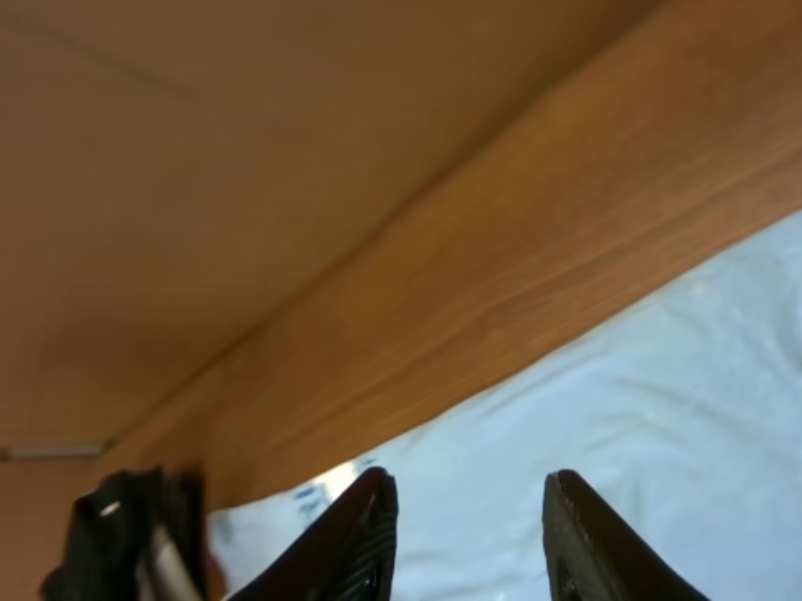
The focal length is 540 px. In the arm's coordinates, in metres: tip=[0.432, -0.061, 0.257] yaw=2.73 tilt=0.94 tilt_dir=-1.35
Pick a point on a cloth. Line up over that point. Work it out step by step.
Cloth: at (771, 411)
Going straight down, the gripper lands at: (777, 467)
Offset right in the picture ≈ 0.001 m
Offset up in the picture ≈ 0.031 m
Picture right, in the arm's axes = (cos(yaw), sin(yaw)) = (cos(2.73), sin(2.73)) = (-0.916, 0.400)
Picture up, in the arm's axes = (-sin(yaw), cos(yaw)) = (-0.400, -0.916)
Move = offset right × picture right + offset up × picture up = 0.001 × (-0.916, 0.400) + 0.031 × (-0.400, -0.916) = (-0.013, -0.028) m
Goal = tip + move = (0.432, -0.061) + (-0.013, -0.028) = (0.419, -0.089) m
Length of the move = √((-0.013)² + (-0.028)²) = 0.031 m
Lined up before moving (within 0.02 m)? 0.031 ≥ 0.02, so no
